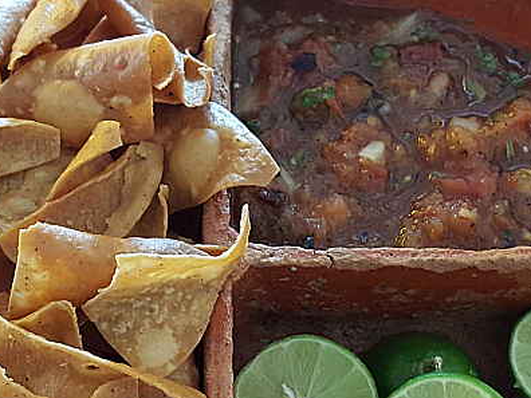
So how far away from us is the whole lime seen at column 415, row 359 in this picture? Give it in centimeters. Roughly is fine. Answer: Approximately 33 cm.
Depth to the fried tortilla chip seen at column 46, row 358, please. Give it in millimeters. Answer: Estimated at 271 mm.
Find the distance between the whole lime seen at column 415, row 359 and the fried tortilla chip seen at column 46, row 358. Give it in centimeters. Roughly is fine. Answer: Roughly 12 cm in a straight line.
